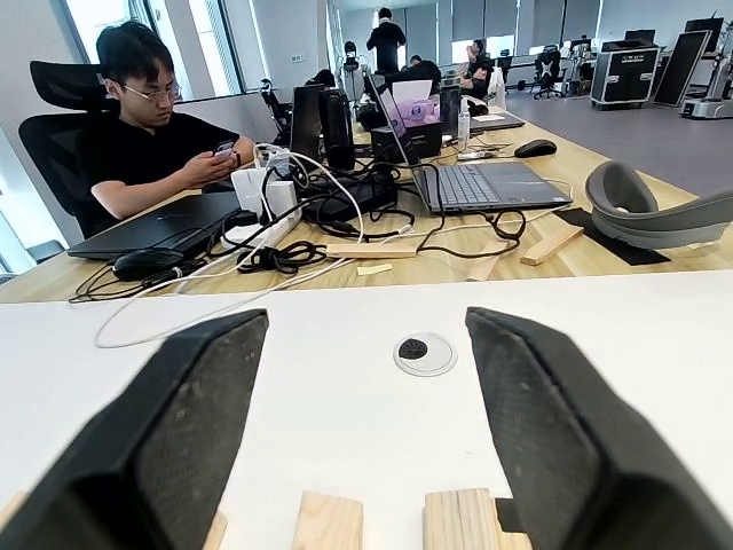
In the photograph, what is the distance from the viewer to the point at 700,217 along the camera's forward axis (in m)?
0.388

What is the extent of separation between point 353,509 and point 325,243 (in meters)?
0.441

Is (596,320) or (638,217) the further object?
(638,217)

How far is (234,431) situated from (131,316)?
1.457ft

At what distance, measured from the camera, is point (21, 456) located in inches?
10.75

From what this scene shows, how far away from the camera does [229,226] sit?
0.643 metres

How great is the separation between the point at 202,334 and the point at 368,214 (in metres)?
0.644

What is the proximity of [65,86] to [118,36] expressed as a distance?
268 mm

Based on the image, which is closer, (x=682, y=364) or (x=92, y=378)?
(x=682, y=364)

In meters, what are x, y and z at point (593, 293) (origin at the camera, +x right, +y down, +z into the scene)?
(0.242, -0.001, 0.371)

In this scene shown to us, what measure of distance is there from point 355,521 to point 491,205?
1.856 ft

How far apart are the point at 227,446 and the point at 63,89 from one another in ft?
4.928

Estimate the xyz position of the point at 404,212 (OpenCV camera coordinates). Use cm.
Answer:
(7.4, -15.7, 66.4)

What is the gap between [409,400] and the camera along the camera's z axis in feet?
0.916

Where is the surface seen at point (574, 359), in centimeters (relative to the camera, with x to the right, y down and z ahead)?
(3.9, 1.2, 6.6)

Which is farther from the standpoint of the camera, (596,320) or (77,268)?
(77,268)

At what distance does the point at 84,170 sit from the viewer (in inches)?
42.61

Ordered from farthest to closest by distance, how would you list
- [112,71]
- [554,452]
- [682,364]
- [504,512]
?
[112,71] > [682,364] > [504,512] > [554,452]

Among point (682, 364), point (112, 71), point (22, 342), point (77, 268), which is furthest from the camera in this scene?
point (112, 71)

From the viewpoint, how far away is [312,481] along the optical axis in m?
0.232

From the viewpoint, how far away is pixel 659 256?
43.1 cm

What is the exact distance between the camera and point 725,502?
0.190m

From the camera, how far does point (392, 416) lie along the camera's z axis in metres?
0.268
